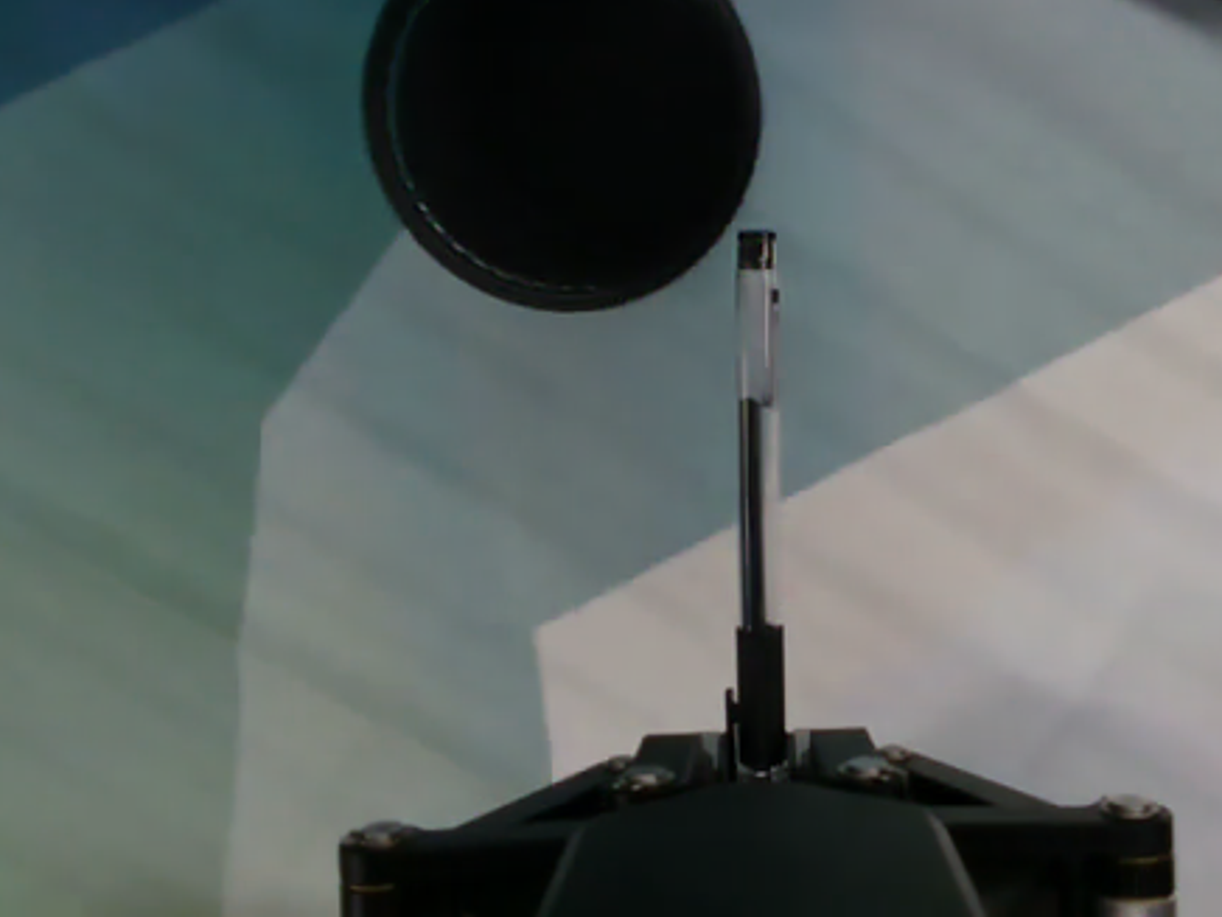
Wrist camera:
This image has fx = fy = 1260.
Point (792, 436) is 0 centimetres above the tabletop.
